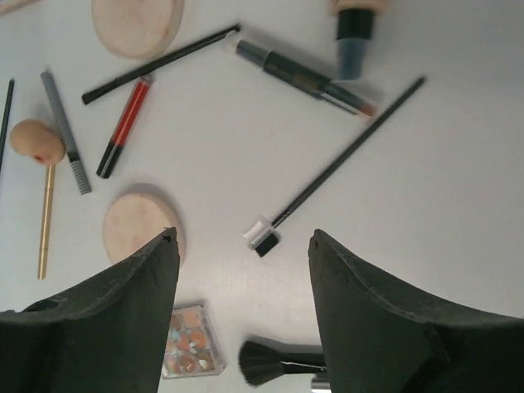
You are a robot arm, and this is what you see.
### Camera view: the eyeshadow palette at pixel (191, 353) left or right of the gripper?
The answer is left.

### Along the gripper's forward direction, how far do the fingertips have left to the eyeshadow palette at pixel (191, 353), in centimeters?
1.4 cm ahead.

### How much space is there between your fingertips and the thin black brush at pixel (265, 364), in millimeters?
Around 195 mm, I'd say.

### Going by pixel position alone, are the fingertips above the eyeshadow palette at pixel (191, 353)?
Yes.

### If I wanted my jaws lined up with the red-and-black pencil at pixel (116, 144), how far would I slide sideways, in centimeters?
Around 11.9 cm left.

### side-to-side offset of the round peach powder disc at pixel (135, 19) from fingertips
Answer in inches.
3.6 in left, approximately.

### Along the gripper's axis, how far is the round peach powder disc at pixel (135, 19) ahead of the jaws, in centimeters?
Looks like 21.9 cm.

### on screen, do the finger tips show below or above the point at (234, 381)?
In the photo, the finger tips are above the point at (234, 381).

